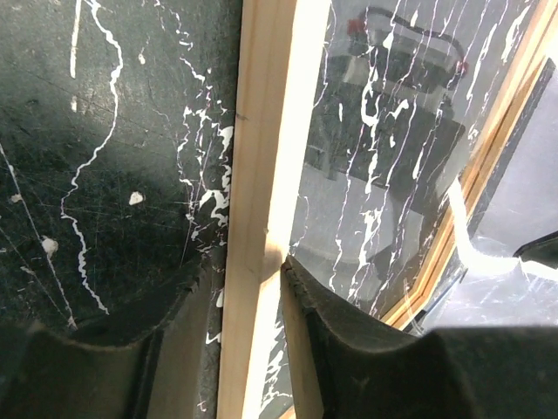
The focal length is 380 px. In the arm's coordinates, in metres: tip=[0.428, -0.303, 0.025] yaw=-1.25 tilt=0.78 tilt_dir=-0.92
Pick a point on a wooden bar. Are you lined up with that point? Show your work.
Wooden bar: pixel (282, 25)
Spot straight below the gripper: (243, 258)
Offset right in the picture ≈ 0.010 m
Offset up in the picture ≈ 0.083 m
Picture right, in the arm's axes = (cos(yaw), sin(yaw)) = (cos(-1.25), sin(-1.25)) = (0.315, -0.949)
Picture up, in the arm's axes = (-sin(yaw), cos(yaw)) = (0.949, 0.315)
Move = offset right * picture right + offset up * picture up = 0.010 * (0.315, -0.949) + 0.083 * (0.949, 0.315) = (0.082, 0.017) m
New position = tip + move = (0.428, -0.303) + (0.082, 0.017) = (0.510, -0.286) m
Distance to move = sqrt(0.082^2 + 0.017^2) = 0.084 m
Lined up (within 0.02 m)? 0.084 >= 0.02, so no
